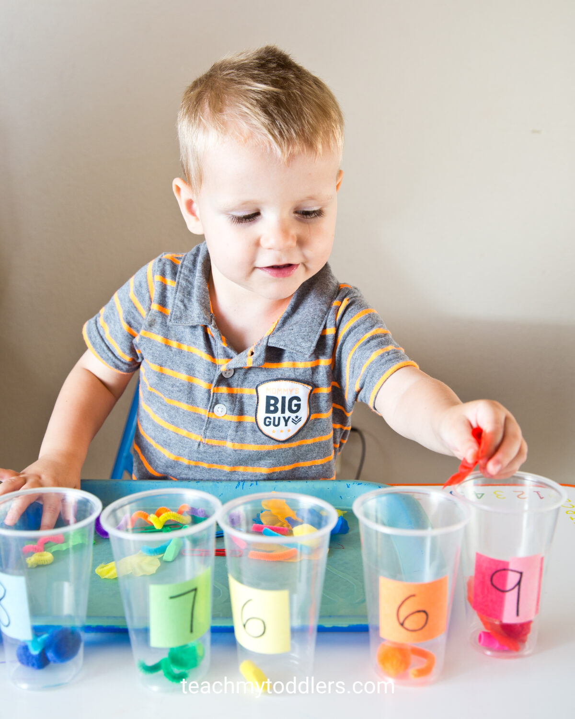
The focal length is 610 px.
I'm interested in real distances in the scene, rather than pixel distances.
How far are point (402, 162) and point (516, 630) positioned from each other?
1.01 metres

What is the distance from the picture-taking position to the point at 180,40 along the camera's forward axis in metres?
1.22

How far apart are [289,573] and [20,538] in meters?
0.20

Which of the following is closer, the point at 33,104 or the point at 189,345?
the point at 189,345

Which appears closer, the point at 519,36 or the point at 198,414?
the point at 198,414

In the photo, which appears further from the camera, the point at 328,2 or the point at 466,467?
the point at 328,2

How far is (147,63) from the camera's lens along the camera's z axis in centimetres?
123

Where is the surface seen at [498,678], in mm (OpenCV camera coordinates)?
(161, 244, 467)

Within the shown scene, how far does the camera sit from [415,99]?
1.24 m

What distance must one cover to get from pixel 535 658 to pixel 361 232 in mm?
981

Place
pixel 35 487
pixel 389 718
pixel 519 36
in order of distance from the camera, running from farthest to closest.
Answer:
pixel 519 36
pixel 35 487
pixel 389 718

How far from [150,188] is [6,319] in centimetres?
43

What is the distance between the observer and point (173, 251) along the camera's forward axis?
136 cm

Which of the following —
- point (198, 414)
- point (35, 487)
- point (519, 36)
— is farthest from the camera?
point (519, 36)

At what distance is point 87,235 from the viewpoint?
1311 mm

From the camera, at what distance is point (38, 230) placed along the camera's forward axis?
1.30m

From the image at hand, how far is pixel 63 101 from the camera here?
1.23 metres

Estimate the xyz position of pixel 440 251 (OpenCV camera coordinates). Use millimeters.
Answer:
(328, -232, 1312)

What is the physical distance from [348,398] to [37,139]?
0.88 meters

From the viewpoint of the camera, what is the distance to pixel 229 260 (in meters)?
0.74

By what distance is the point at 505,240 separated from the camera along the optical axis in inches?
51.0

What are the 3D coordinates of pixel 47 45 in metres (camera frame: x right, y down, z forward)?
(-0.47, -0.62, 1.20)

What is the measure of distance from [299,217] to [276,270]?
0.07 m
